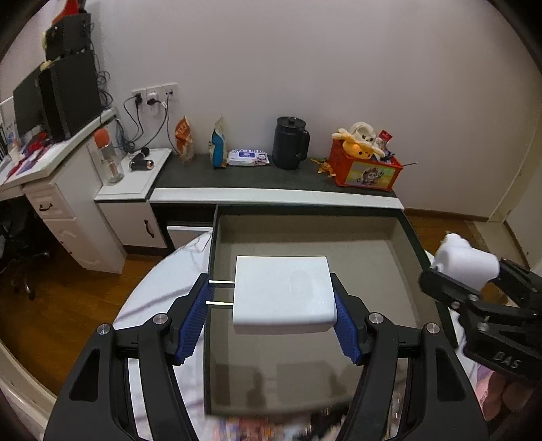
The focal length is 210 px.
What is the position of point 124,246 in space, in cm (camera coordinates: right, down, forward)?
(-81.5, 13.5, 99.6)

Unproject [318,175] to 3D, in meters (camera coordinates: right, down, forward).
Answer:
(0.257, -0.230, 0.973)

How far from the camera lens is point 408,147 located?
40.24 inches

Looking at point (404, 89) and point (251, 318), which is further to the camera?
point (404, 89)

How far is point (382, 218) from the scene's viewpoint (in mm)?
296

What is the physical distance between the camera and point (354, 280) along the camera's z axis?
261 millimetres

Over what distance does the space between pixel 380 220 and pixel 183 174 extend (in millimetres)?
856

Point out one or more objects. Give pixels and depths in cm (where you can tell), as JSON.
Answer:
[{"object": "tray", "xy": [305, 231], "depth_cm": 29.9}, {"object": "floor", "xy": [68, 305]}]

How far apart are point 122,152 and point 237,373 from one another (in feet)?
3.928

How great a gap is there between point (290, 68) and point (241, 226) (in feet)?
2.767

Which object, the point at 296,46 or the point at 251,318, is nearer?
the point at 251,318

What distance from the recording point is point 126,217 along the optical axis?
820 millimetres

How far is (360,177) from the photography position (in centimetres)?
90.0

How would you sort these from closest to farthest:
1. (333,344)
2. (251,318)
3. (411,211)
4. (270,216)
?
1. (251,318)
2. (333,344)
3. (270,216)
4. (411,211)

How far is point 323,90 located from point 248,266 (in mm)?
1002

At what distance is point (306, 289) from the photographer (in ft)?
0.323

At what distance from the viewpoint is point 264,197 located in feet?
2.742

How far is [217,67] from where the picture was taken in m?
0.719
